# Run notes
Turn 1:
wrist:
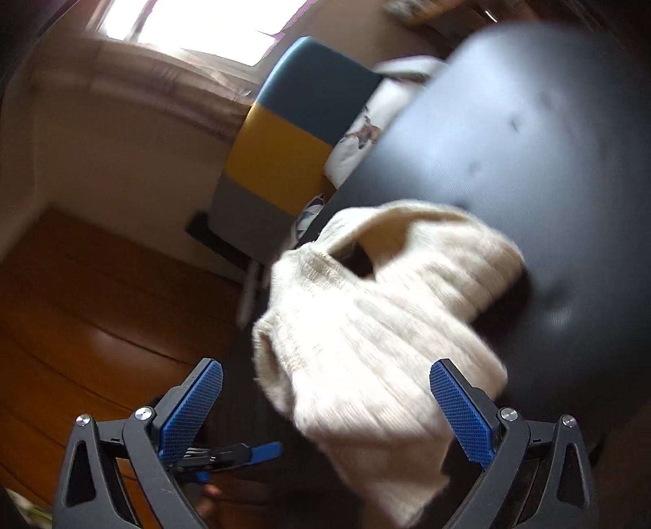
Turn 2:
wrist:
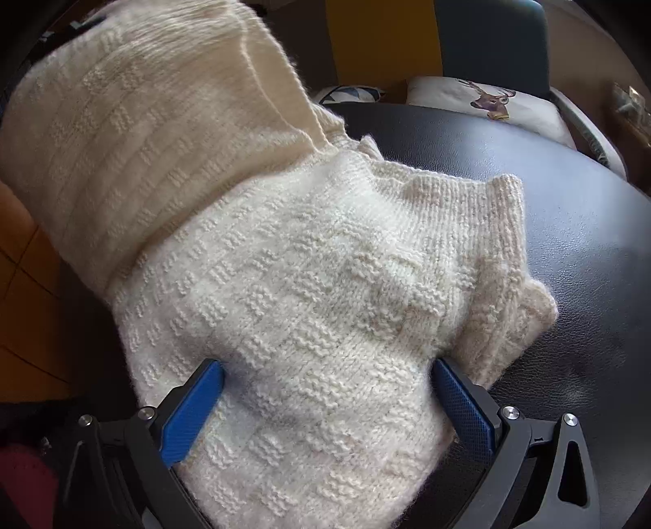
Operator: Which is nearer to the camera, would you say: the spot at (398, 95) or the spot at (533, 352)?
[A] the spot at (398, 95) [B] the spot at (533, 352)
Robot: B
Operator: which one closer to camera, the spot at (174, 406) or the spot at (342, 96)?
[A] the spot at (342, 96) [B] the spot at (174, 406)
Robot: B
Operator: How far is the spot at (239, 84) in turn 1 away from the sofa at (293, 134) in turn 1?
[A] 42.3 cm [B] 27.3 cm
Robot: A
